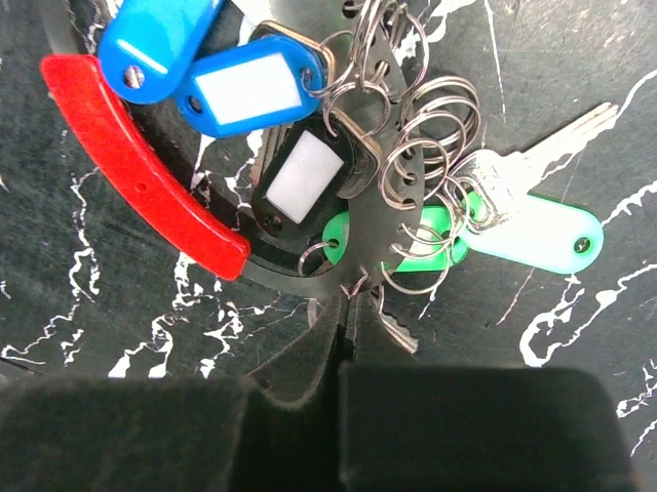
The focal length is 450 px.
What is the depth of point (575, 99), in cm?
12.5
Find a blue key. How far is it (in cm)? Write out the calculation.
Location: (240, 94)
Opposite edges: (237, 48), (264, 127)
Size in the image = sqrt((264 - 237)^2 + (127 - 48)^2) = 83 px
Real size ≈ 2.1 cm
Distance = focal length * real size / size in the image = 450 * 2.1 / 83 = 11.4 cm
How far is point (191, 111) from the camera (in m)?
0.128
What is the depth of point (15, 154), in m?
0.148
